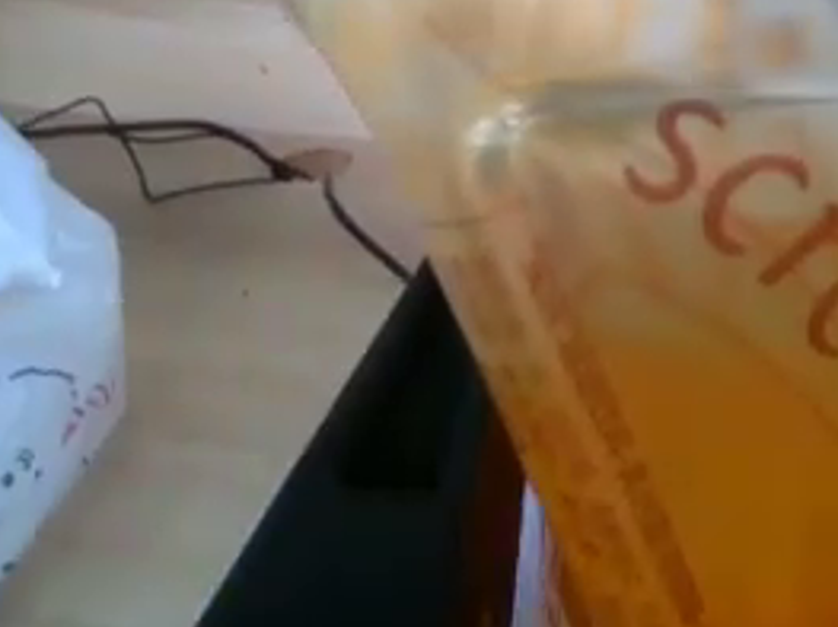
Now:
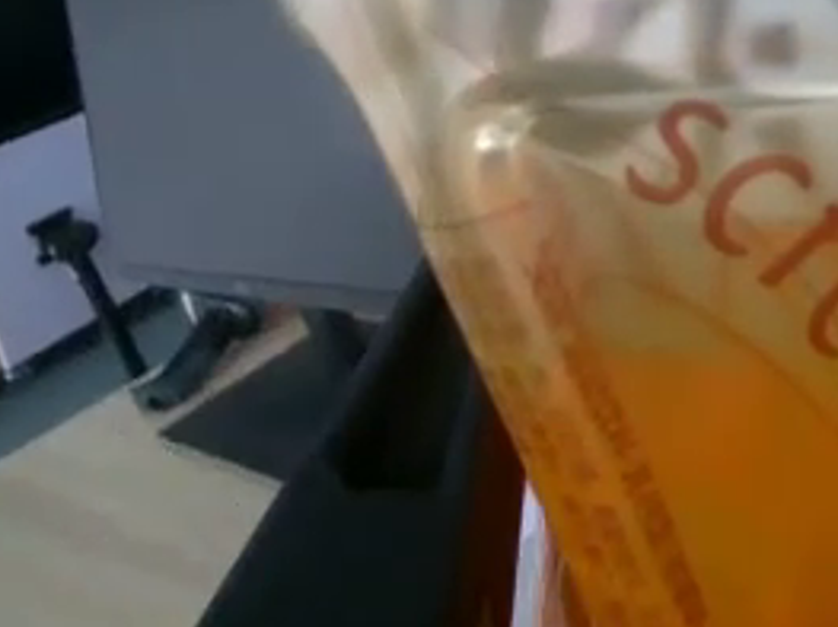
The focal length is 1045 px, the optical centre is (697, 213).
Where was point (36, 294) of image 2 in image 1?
out of view
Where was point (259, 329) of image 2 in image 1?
out of view
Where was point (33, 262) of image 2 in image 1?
out of view
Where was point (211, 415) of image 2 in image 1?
out of view
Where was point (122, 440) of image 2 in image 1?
out of view
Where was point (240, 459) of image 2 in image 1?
out of view
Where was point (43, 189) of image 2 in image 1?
out of view
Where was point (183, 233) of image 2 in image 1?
out of view
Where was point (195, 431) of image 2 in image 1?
out of view
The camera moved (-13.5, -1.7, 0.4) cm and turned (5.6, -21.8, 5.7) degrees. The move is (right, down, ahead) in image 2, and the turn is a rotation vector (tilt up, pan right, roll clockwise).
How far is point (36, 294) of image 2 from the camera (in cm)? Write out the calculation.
Same point in image 1: out of view, so can't triangulate
Depth by eye ≈ 120.7 cm
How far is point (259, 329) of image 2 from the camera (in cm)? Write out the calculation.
Same point in image 1: out of view, so can't triangulate
Depth by eye ≈ 99.5 cm
